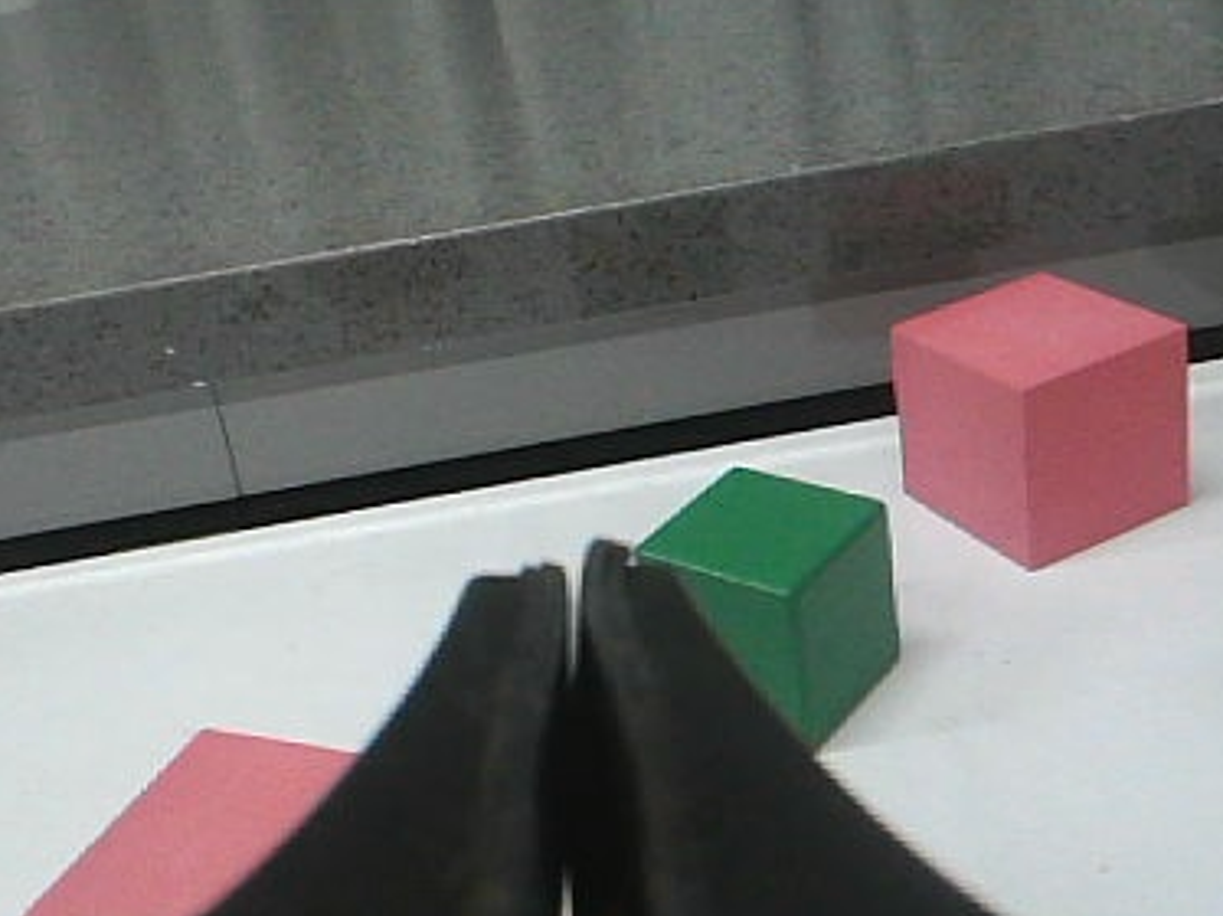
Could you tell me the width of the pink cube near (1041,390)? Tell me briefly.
The true width of the pink cube near (1041,390) is 0.081 m.
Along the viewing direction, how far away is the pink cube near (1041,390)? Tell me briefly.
The pink cube near (1041,390) sits 0.445 m from the camera.
